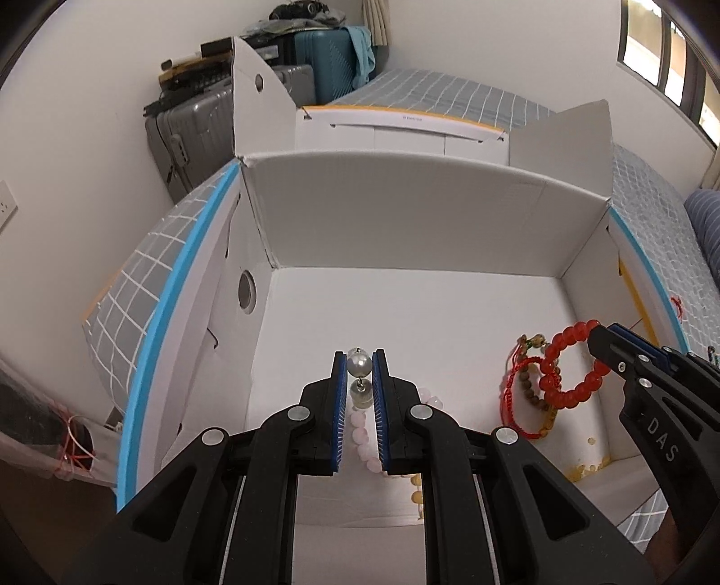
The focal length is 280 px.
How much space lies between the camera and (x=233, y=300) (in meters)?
0.174

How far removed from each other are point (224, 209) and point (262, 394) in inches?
5.33

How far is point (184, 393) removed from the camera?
0.109 meters

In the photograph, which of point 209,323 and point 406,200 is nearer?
point 209,323

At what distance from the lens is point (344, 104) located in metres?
0.646

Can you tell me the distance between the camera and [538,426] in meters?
0.174

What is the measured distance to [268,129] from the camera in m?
0.224

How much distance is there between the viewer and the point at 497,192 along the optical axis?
0.187 meters

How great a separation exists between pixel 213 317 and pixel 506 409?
0.218 m

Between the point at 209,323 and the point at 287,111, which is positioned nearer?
the point at 209,323

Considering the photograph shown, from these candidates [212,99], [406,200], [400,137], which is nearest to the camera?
[406,200]

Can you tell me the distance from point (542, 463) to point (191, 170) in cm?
70.1

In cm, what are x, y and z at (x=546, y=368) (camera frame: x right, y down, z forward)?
(14.3, 5.5, 16.9)

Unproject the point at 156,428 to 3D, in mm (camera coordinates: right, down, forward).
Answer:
(-84, 56, 83)

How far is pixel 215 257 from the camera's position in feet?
0.469

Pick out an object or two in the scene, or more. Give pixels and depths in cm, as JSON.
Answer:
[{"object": "pearl earring", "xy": [359, 366], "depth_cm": 11.3}, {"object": "open white cardboard box", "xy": [405, 212], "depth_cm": 20.9}]

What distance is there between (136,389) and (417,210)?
21.3 cm

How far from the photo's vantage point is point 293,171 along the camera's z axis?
0.583ft
